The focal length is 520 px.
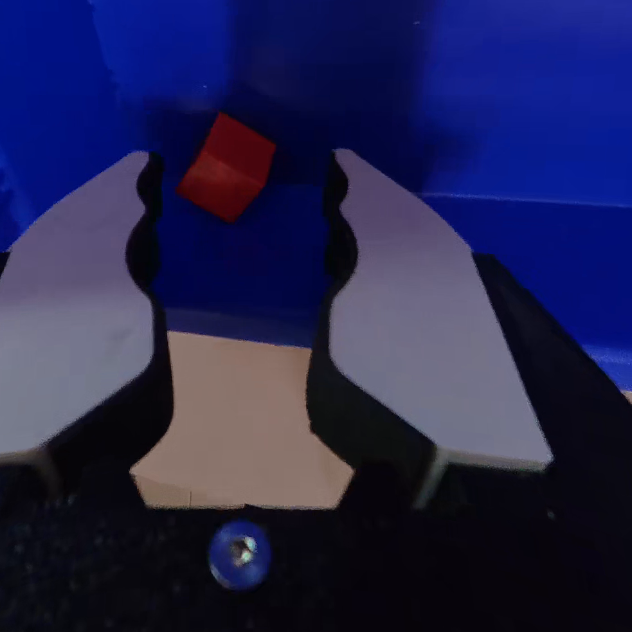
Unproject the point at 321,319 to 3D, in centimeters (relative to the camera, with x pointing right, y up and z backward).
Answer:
(0.0, 0.0, -8.1)

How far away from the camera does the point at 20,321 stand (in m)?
0.075

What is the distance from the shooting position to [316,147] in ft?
0.489

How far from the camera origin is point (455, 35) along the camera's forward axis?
118 mm

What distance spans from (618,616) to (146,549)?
4.4cm

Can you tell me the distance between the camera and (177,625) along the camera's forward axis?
0.050 metres

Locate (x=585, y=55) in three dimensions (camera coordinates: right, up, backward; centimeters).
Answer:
(6.3, 6.2, -12.1)

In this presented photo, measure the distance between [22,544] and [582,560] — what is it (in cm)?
5.5

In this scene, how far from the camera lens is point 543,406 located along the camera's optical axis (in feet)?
0.247

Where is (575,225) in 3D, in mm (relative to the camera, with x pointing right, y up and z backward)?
(71, 27, -154)

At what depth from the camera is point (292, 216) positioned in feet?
0.513

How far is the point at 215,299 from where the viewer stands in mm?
141

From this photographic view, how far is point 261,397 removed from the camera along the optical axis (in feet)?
0.928

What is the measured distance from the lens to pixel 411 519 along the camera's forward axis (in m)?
0.059
